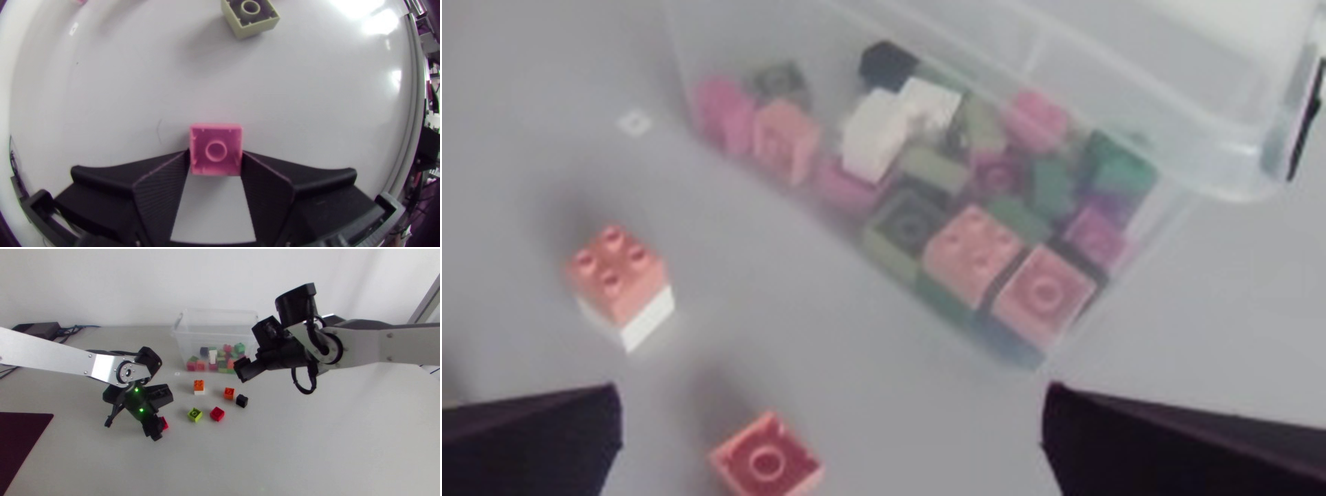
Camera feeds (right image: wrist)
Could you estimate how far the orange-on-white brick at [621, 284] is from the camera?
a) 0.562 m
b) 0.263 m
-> b
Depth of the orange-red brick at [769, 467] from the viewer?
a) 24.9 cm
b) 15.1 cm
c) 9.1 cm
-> a
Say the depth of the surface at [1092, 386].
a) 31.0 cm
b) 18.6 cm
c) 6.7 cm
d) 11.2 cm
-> a
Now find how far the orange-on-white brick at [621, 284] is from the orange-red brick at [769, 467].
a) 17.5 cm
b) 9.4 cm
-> b
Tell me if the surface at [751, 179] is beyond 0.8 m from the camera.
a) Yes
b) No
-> b
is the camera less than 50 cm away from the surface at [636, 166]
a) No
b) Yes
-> b
